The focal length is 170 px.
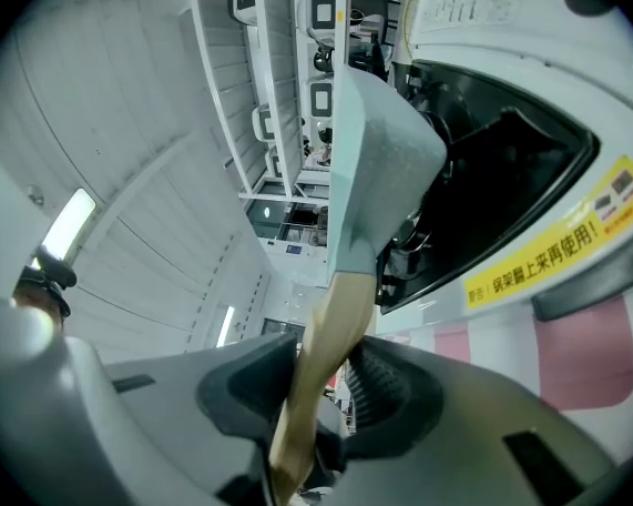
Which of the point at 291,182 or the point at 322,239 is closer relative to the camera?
the point at 291,182

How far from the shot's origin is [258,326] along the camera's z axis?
13.445 ft

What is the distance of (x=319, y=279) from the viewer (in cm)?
451.4

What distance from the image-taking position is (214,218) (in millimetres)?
2465

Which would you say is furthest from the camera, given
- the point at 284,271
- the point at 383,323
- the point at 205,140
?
the point at 284,271

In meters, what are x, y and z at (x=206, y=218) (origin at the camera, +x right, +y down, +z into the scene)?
(-1.669, -0.529, 2.299)

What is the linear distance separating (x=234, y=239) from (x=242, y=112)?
7.619 ft

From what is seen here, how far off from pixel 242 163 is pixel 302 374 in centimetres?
166.6

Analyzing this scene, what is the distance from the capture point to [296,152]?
4.917 ft

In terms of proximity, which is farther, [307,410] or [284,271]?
[284,271]

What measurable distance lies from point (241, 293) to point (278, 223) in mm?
2576

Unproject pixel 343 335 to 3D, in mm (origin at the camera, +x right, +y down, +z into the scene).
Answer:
(13, 41, 78)

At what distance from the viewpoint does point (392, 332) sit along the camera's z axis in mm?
155

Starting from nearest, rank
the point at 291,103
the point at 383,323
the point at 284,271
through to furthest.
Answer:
1. the point at 383,323
2. the point at 291,103
3. the point at 284,271

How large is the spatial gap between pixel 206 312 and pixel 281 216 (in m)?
3.76

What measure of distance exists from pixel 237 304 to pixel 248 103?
3613 millimetres

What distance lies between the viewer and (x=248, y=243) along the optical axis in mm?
3509

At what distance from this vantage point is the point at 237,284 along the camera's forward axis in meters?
3.46

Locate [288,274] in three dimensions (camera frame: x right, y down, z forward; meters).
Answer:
(-0.776, 0.604, 4.653)

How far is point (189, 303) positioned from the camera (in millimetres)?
2099

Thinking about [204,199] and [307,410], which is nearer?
[307,410]

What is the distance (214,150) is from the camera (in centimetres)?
184.8

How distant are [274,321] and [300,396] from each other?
4.81 m
